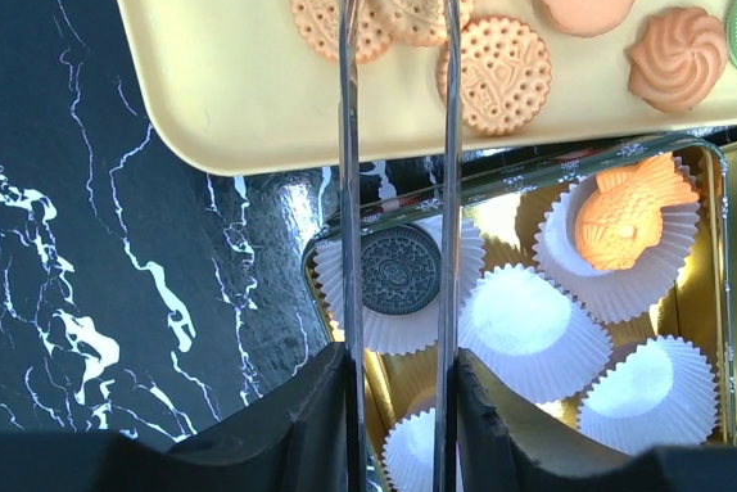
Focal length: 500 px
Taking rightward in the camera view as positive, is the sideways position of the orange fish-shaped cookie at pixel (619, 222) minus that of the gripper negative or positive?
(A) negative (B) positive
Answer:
(B) positive
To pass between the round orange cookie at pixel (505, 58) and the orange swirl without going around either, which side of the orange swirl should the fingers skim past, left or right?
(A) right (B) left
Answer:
(B) left
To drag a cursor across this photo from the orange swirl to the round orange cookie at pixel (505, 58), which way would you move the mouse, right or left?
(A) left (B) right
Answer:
(A) left
